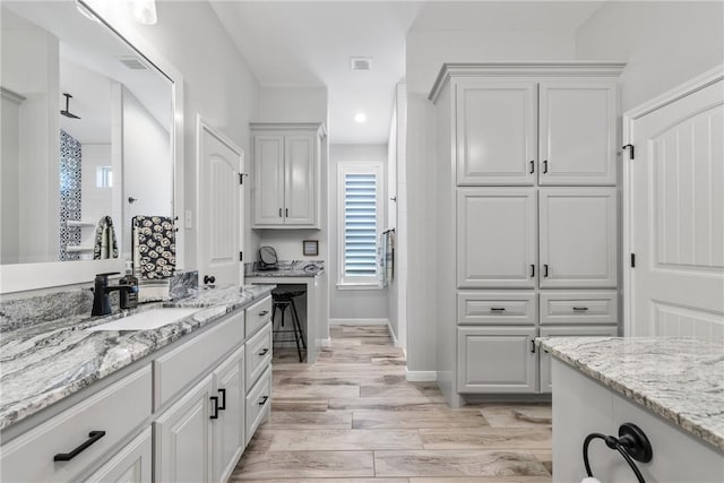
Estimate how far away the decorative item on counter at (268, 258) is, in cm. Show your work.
Opposite edges: (267, 245), (267, 270)
Real size ≈ 27.9 cm
Size in pixels = 270 − 245 = 25 px
Focal length ≈ 370 px
Distance = focal length × real size ÷ size in pixels = 370 × 27.9 ÷ 25 = 412.9 cm
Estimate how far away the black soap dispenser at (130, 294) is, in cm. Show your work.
Opposite edges: (128, 267), (128, 308)
Real size ≈ 17.9 cm
Size in pixels = 308 − 267 = 41 px
Distance = focal length × real size ÷ size in pixels = 370 × 17.9 ÷ 41 = 161.5 cm
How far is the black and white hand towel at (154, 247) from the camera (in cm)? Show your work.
Opposite edges: (154, 215), (154, 279)
Real size ≈ 31.6 cm
Size in pixels = 279 − 215 = 64 px
Distance = focal length × real size ÷ size in pixels = 370 × 31.6 ÷ 64 = 182.7 cm
